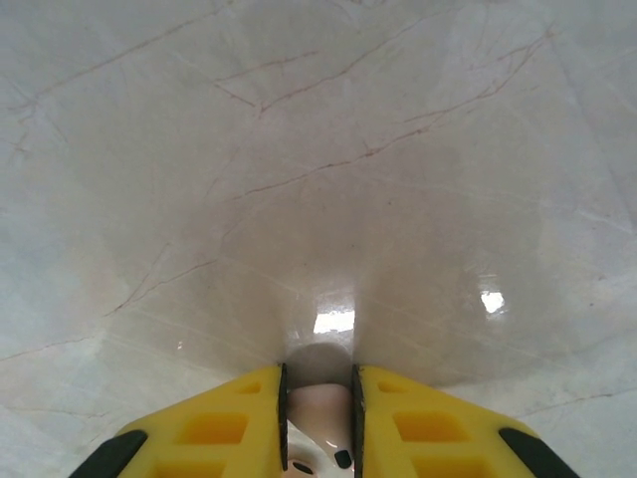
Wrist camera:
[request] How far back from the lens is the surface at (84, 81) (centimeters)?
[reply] 6.5 cm
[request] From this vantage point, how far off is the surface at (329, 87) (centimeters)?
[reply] 6.3 cm
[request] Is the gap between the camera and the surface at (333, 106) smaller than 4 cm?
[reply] No
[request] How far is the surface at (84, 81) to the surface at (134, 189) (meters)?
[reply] 0.020 m
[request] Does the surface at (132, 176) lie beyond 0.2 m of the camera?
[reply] No
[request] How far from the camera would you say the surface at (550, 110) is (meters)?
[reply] 0.062 m
